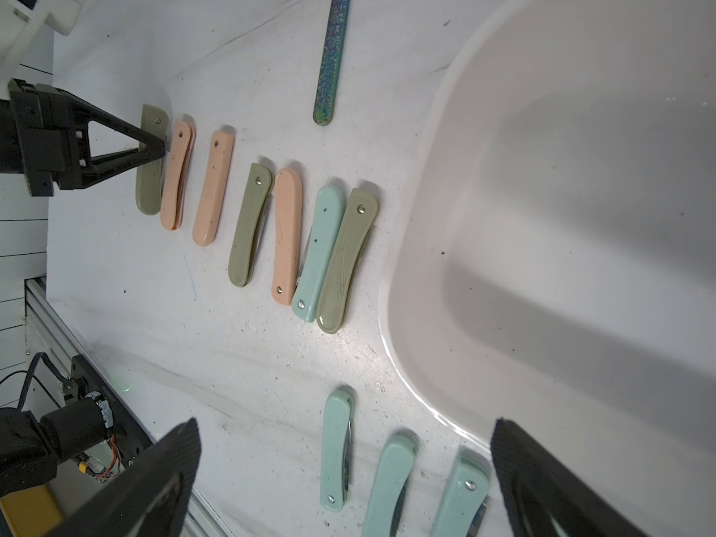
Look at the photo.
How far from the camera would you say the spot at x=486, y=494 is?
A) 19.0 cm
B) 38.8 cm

A

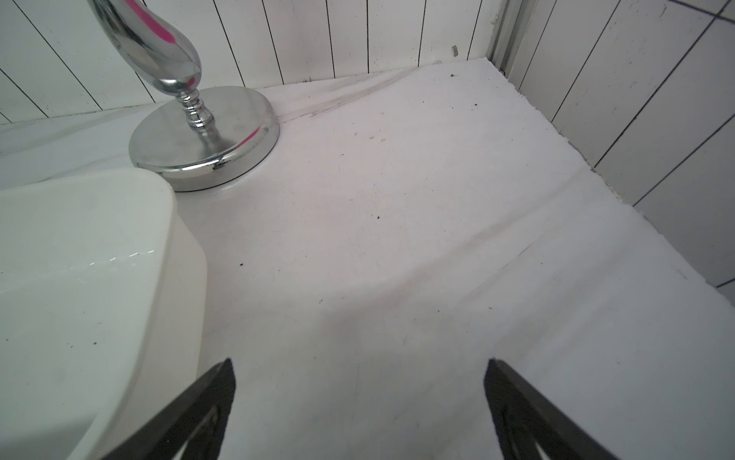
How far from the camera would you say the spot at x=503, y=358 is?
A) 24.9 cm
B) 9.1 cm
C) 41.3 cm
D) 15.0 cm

D

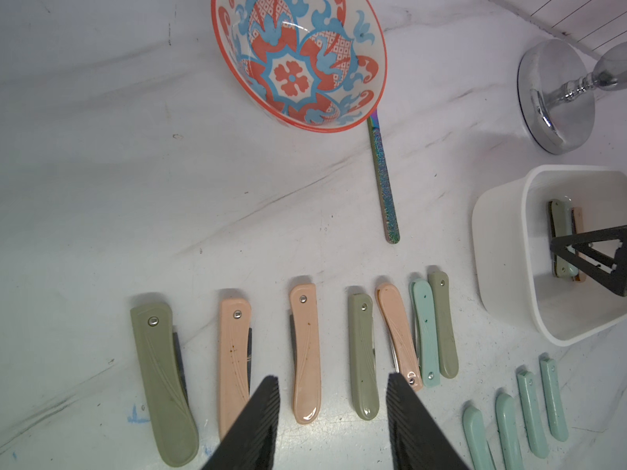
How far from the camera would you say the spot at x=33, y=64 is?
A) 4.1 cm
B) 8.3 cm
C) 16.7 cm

C

